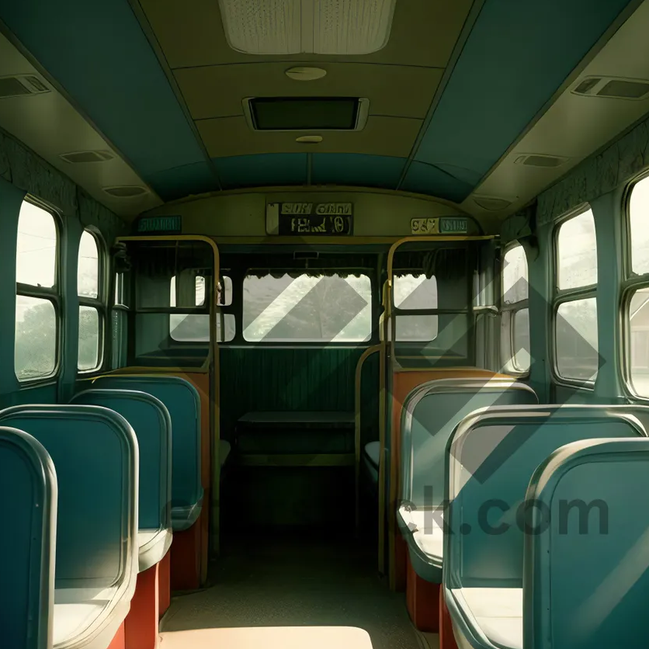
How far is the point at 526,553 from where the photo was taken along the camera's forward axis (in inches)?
62.9

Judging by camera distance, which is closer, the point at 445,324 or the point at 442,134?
the point at 442,134

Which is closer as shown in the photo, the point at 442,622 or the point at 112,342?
the point at 442,622

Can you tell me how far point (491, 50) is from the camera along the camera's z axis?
282 cm

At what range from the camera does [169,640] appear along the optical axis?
3.26 meters

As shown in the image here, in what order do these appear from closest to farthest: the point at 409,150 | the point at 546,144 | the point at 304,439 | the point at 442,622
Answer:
the point at 442,622 → the point at 546,144 → the point at 409,150 → the point at 304,439

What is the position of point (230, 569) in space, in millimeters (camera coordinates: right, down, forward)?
(-565, 1486, 4353)

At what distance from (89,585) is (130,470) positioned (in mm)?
397

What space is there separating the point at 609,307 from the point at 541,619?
2.26 m

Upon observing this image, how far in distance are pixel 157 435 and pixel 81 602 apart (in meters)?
1.12

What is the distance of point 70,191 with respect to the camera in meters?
4.56

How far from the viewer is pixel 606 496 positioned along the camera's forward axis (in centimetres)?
160

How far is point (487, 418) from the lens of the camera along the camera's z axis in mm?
2420

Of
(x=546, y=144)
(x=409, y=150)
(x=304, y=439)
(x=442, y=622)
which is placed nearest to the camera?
(x=442, y=622)

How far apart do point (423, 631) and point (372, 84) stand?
2550 millimetres

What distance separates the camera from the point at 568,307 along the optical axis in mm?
4142

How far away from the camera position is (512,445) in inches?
97.0

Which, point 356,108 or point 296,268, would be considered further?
point 296,268

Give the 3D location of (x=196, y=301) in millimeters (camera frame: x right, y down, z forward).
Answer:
(-973, -169, 5622)

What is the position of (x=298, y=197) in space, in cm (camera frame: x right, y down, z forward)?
(-19, -96, 559)

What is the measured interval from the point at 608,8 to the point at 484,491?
1631 mm

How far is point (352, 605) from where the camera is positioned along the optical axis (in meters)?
3.67

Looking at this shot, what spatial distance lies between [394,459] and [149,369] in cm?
165
